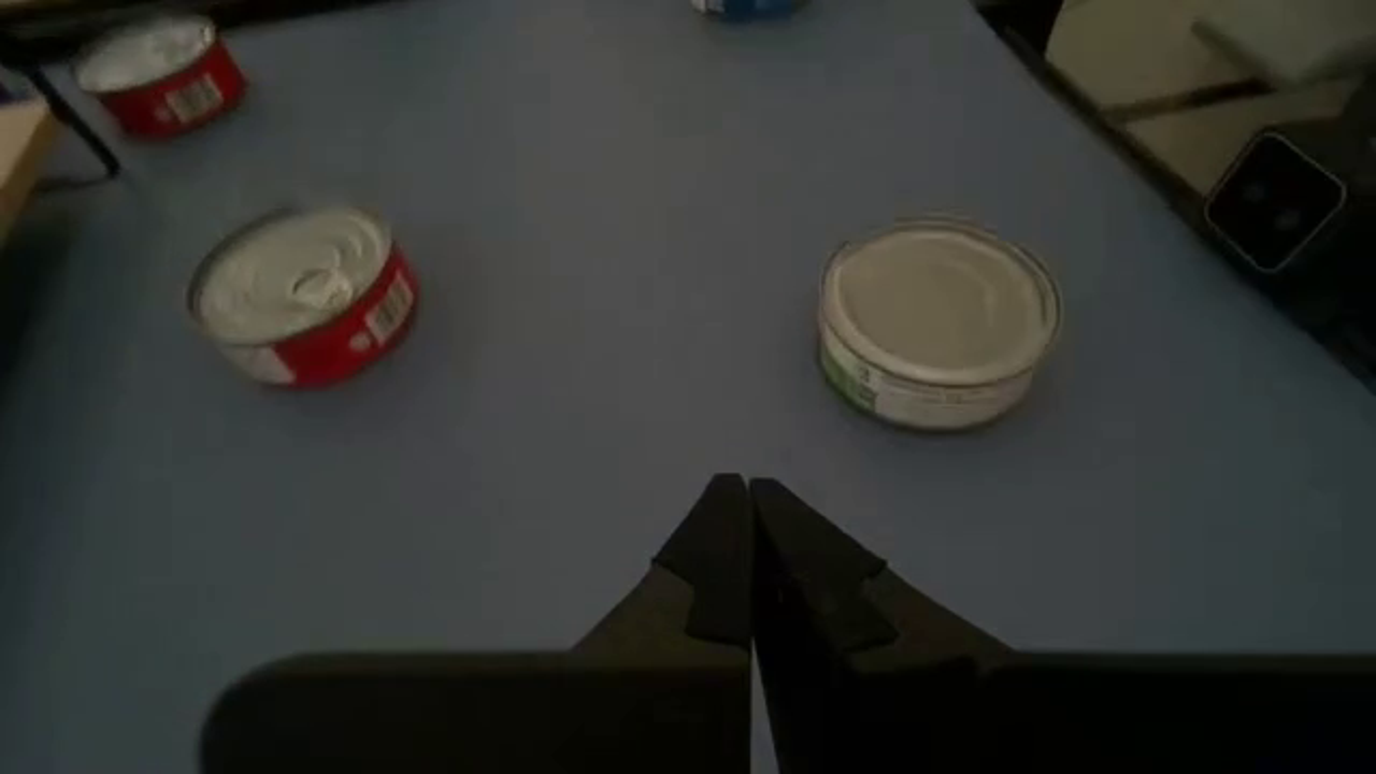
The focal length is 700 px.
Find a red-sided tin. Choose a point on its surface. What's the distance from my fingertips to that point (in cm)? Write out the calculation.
Where the fingertips would meet: pixel (757, 514), depth ≈ 11.0 cm
Red-sided tin: pixel (304, 287), depth ≈ 27.9 cm
Ahead = object depth - fingertip depth = 27.9 - 11.0 = 16.9 cm
Right of the fingertips ≈ -16.7 cm
Down from the fingertips ≈ -6.2 cm
Total distance = sqrt(ahead^2 + right^2 + down^2) = sqrt(16.9^2 + (-16.7)^2 + (-6.2)^2) = 24.6 cm
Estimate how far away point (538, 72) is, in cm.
41.6
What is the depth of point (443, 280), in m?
0.317
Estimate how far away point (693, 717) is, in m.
0.036
